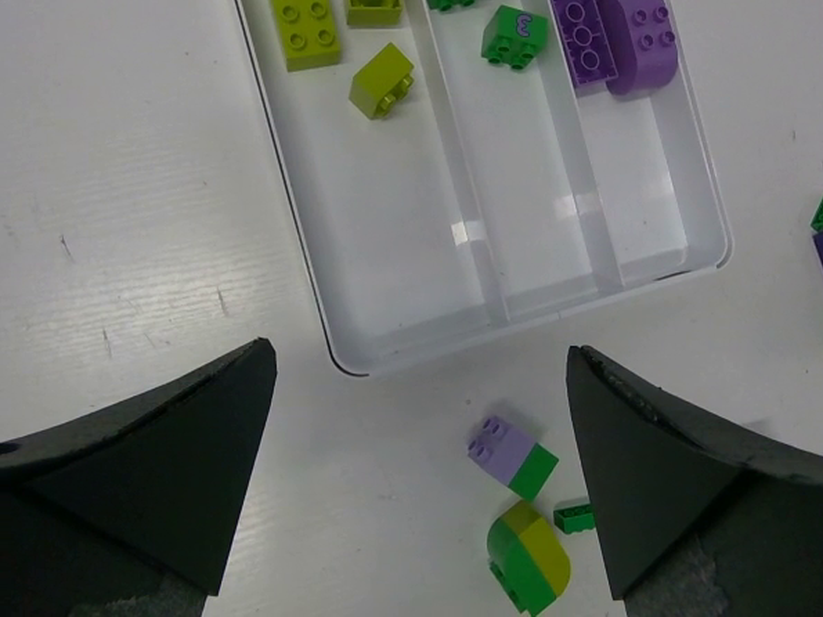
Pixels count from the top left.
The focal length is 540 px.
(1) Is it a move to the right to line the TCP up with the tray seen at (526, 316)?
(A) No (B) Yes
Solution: B
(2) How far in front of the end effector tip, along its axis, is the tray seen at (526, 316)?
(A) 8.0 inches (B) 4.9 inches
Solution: B
